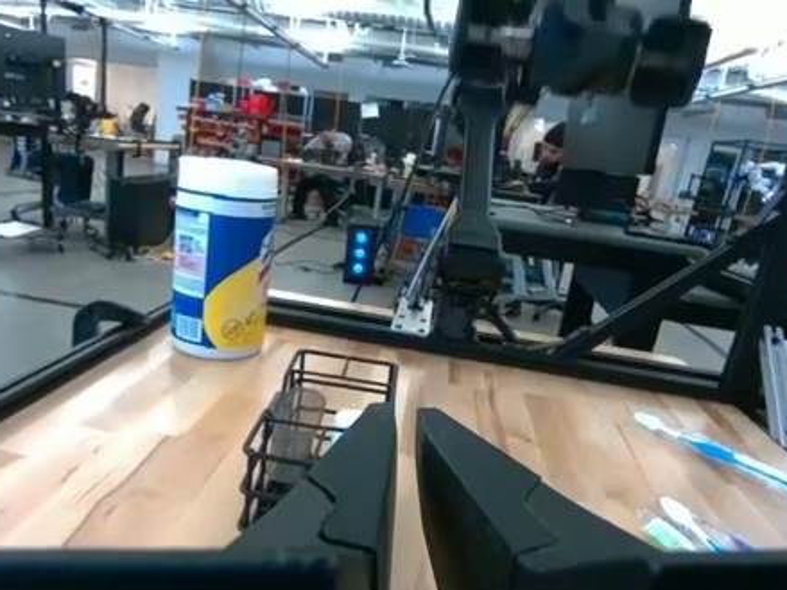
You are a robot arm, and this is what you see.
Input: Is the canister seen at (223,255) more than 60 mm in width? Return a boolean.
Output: True
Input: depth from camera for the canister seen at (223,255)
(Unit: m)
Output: I'd say 0.512 m.
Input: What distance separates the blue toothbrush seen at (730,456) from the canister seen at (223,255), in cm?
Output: Best guess: 45.3 cm.
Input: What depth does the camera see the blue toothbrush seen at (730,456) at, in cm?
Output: That's 46.3 cm.
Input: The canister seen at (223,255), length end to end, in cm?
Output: Probably 17.5 cm.
